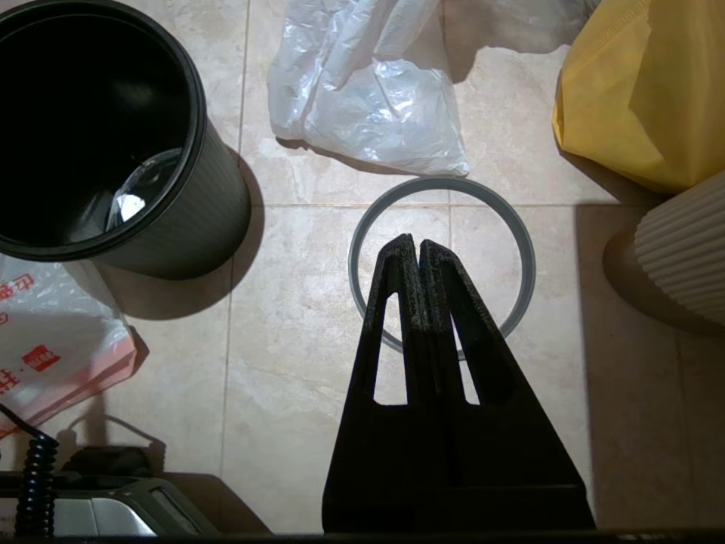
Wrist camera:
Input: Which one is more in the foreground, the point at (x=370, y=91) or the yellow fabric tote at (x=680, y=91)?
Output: The yellow fabric tote.
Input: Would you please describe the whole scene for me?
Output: A black two-fingered gripper reaches over a light tiled floor where a thin grey ring is lying. Around it are a dark open bin, a white plastic bag, a yellow bag, a ribbed pale object and a bag with red printing. Part of a device with a coiled black cord is in the lower left corner.
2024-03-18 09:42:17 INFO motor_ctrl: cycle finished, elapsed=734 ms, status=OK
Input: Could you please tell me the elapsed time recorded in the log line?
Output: The elapsed time recorded is 734 ms.
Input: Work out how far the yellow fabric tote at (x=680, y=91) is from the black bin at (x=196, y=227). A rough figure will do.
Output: Around 533mm.
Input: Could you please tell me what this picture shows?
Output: It shows a black gripper above a tiled floor, with a grey ring, a dark bin and several bags around it.
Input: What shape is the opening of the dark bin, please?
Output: The opening of the bin is round.
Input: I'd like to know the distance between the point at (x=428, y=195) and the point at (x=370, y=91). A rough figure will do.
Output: Around 162mm.
